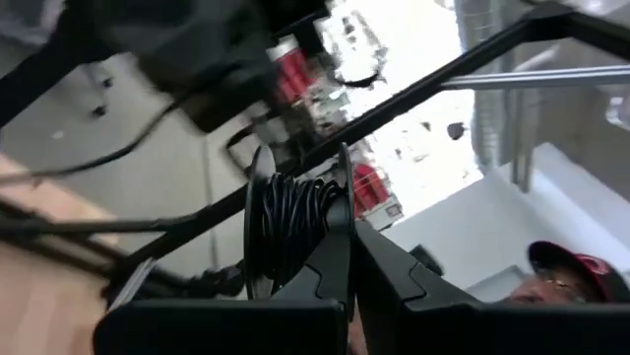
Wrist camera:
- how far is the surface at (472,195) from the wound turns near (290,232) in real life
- 11.8 feet
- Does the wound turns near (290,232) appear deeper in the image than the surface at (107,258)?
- No
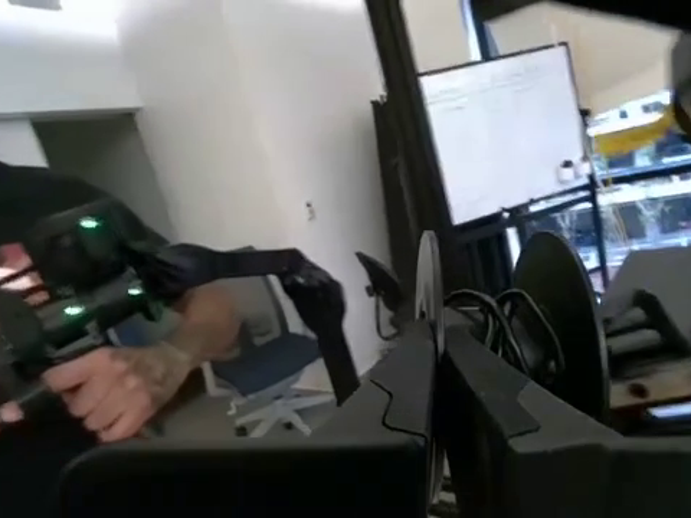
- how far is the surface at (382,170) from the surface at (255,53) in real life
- 3.4 feet
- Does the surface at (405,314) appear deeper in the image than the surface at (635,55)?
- No
